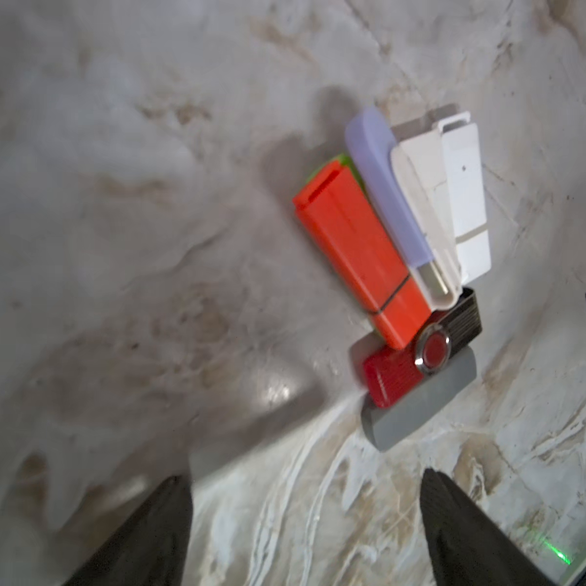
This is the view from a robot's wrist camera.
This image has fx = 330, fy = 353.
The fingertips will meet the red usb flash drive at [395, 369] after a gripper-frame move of 30 mm to the right, 19 mm up and 26 mm forward.
